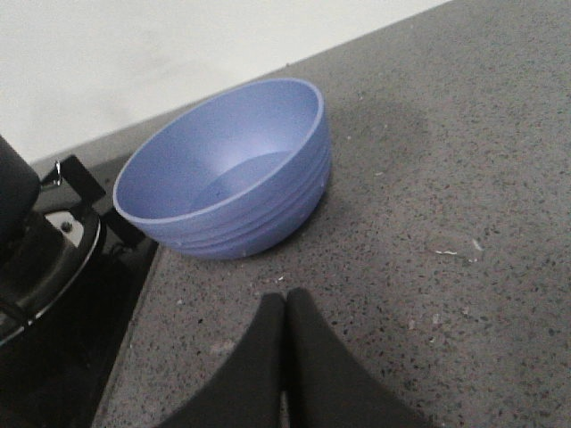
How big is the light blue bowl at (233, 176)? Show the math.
Actual span ~ 12.2 cm
Edges: (144, 232), (326, 118)
Span in the image = sqrt((326 - 144)**2 + (232 - 118)**2) = 215 px
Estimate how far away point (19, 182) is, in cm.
33.6
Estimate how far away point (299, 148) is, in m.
0.233
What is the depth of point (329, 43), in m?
0.524
